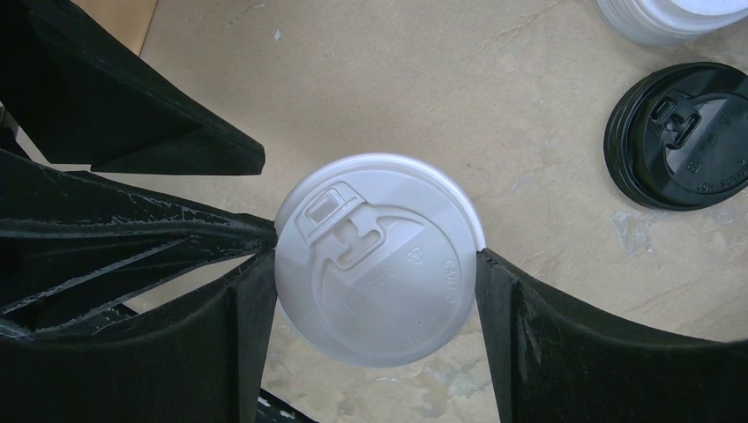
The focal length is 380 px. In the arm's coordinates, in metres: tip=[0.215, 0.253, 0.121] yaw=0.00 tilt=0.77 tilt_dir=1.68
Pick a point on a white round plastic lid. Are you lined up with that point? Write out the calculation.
White round plastic lid: pixel (379, 282)
Spot straight below the gripper: (377, 256)
Gap right in the image ≈ 0.001 m
Gap up in the image ≈ -0.009 m
Image right, in the arm's axes = (cos(yaw), sin(yaw)) = (cos(0.00), sin(0.00)) = (1.000, 0.000)
Image up, in the arm's axes = (-sin(yaw), cos(yaw)) = (0.000, 1.000)
Move = gap right · image right + gap up · image up = 0.001 · (1.000, 0.000) + (-0.009) · (0.000, 1.000) = (0.001, -0.009) m
Goal = tip + move = (0.215, 0.253) + (0.001, -0.009) = (0.216, 0.244) m
Distance to move = √(0.001² + (-0.009)²) = 0.009 m
Lined up (within 0.02 m)? 0.009 < 0.02, so yes
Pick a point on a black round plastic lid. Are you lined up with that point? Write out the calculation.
Black round plastic lid: pixel (674, 132)
Spot straight below the gripper: (377, 256)
Gap right in the image ≈ 0.164 m
Gap up in the image ≈ 0.055 m
Image right, in the arm's axes = (cos(yaw), sin(yaw)) = (cos(0.00), sin(0.00)) = (1.000, 0.000)
Image up, in the arm's axes = (-sin(yaw), cos(yaw)) = (0.000, 1.000)
Move = gap right · image right + gap up · image up = 0.164 · (1.000, 0.000) + 0.055 · (0.000, 1.000) = (0.164, 0.055) m
Goal = tip + move = (0.215, 0.253) + (0.164, 0.055) = (0.379, 0.308) m
Distance to move = √(0.164² + 0.055²) = 0.173 m
Lined up (within 0.02 m)? 0.173 ≥ 0.02, so no
